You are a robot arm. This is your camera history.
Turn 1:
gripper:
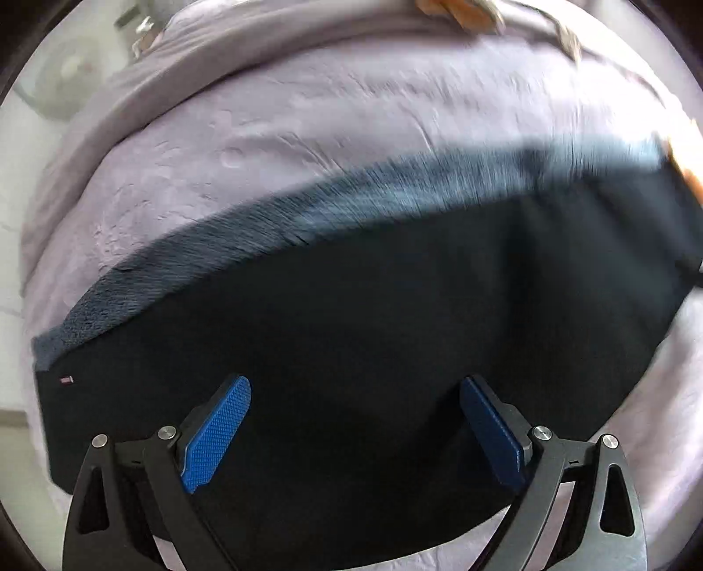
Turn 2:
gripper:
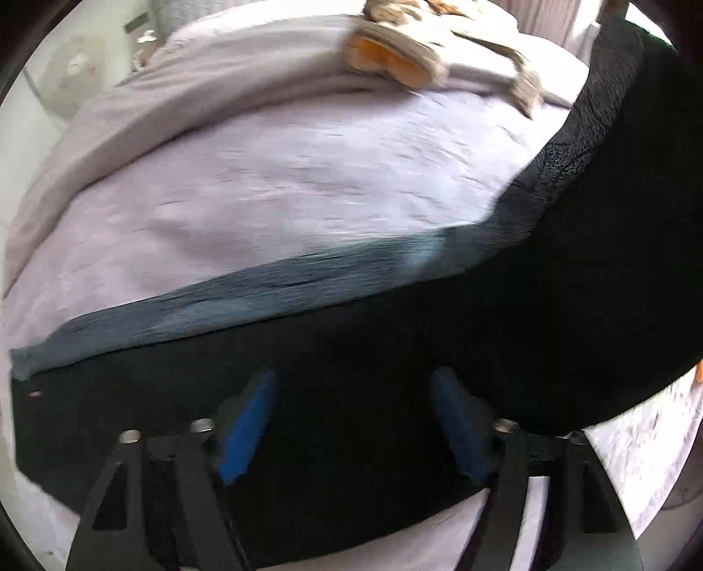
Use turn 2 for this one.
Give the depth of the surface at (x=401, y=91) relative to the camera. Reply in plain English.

Estimated at 22.5 cm.

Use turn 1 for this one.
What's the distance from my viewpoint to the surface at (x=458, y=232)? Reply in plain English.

12.8 cm or so.

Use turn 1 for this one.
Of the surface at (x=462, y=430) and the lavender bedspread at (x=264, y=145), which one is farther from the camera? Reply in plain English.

It would be the lavender bedspread at (x=264, y=145).

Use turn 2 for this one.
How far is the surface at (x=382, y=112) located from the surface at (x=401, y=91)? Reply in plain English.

Approximately 5.3 cm.

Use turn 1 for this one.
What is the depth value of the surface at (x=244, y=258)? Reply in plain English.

13.8 cm.

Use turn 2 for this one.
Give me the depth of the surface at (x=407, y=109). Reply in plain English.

Approximately 21.4 cm.

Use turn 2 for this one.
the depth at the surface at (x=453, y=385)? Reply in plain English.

It's about 11.3 cm away.

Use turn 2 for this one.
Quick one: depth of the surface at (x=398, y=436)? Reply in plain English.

About 12.6 cm.

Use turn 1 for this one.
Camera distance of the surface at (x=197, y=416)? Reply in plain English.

It's 8.0 cm away.

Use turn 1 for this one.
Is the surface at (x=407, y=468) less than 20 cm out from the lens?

yes

